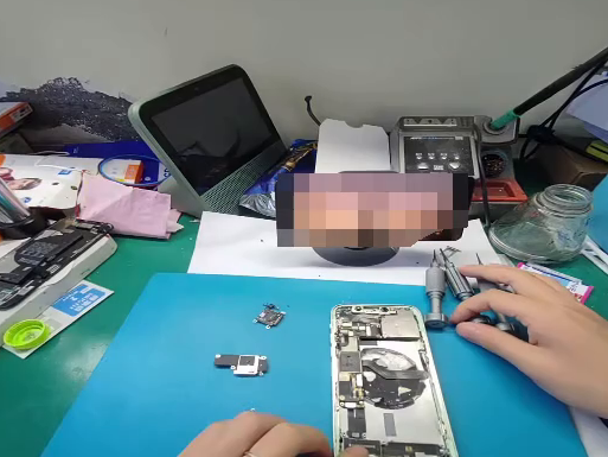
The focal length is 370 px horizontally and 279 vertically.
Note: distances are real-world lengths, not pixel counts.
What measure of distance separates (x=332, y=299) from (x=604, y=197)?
0.282 meters

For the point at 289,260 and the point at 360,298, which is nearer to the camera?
the point at 360,298

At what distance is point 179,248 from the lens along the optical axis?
38.4 cm

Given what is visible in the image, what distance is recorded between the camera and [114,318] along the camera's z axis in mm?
307

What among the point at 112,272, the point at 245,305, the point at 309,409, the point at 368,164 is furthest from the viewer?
the point at 368,164

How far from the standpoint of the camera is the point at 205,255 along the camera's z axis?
36.5 centimetres

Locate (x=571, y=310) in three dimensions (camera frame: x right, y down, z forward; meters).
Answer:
(0.166, 0.068, 0.235)

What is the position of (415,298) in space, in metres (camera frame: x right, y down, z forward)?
(0.094, 0.078, 0.314)

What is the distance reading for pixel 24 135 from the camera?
55.2 cm

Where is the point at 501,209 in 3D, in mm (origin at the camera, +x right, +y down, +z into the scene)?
(201, -24, 394)

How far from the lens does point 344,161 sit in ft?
1.364

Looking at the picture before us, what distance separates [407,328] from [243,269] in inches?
6.38

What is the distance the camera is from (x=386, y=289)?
0.324 meters

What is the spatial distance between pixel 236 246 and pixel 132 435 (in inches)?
8.45

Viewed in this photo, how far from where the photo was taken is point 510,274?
29.0cm

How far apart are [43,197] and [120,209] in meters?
0.091

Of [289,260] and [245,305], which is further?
[289,260]

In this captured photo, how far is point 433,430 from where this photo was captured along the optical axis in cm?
22.6

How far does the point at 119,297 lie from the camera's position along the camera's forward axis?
0.328m

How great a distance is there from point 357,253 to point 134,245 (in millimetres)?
235

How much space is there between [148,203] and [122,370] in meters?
0.212

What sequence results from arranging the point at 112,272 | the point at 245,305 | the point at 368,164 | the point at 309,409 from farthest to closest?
the point at 368,164 > the point at 112,272 > the point at 245,305 > the point at 309,409
